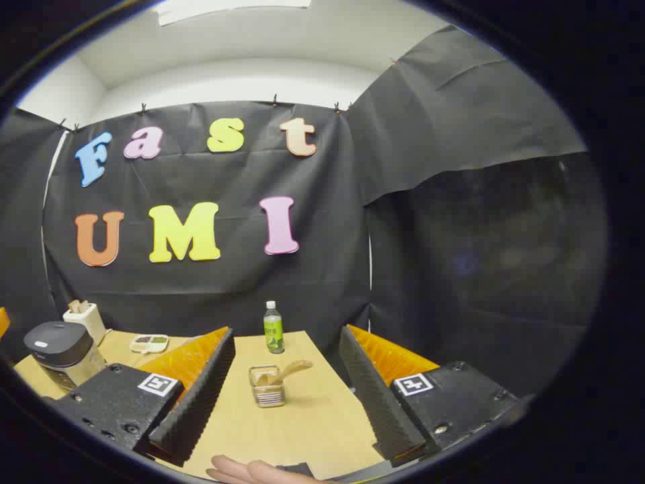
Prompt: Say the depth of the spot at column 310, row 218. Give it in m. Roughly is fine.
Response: approximately 1.02 m

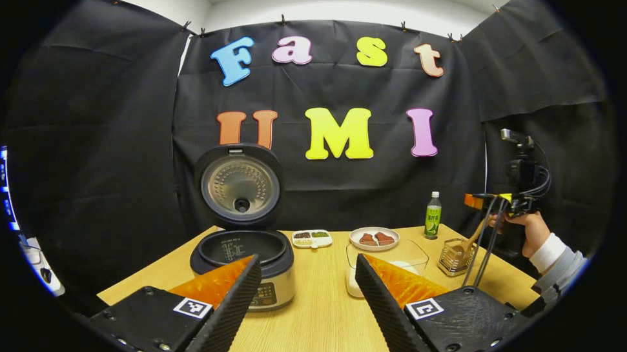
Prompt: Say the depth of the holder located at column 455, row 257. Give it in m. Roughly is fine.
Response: approximately 0.42 m

